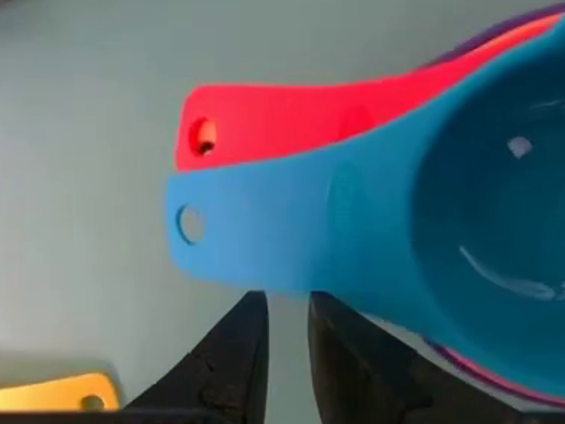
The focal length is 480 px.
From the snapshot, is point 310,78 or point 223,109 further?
point 310,78

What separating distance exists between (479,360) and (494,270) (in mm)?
33

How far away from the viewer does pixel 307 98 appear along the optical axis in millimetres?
109

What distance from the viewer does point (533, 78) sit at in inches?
4.09

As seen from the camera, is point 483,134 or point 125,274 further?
point 125,274

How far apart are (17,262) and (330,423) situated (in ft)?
0.611

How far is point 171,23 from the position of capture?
184 mm

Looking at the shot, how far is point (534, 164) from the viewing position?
0.403ft

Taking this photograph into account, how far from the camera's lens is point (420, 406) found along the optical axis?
60 millimetres

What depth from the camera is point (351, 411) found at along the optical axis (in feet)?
0.247

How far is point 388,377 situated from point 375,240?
0.116ft

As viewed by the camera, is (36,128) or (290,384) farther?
(36,128)

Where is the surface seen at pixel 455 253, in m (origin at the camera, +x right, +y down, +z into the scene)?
(0.042, 0.010, 0.121)

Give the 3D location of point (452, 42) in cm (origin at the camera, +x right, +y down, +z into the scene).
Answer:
(5.3, -5.3, 15.6)

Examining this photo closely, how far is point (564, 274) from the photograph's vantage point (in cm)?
11.8

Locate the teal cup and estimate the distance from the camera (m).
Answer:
(537, 223), 0.123 m

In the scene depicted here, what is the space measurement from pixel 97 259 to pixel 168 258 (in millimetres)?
36

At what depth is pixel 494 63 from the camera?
0.298 ft
